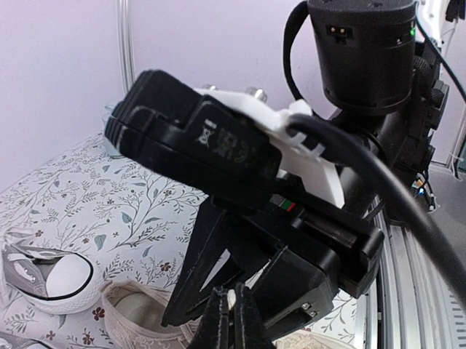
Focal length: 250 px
Prompt: How far to go forward till I'm level with the shoe at (34, 270)? In inches, please.
Response: 2.9

Prompt: Could you tell me how far to the left or right the shoe at (34, 270) is from the fingers? In inches, please. Positive means right.
Response: -8.8

